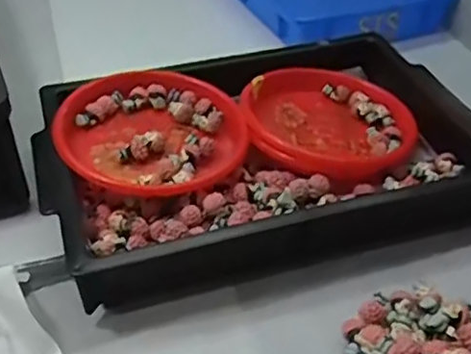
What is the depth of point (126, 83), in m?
0.609
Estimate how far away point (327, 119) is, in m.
0.655
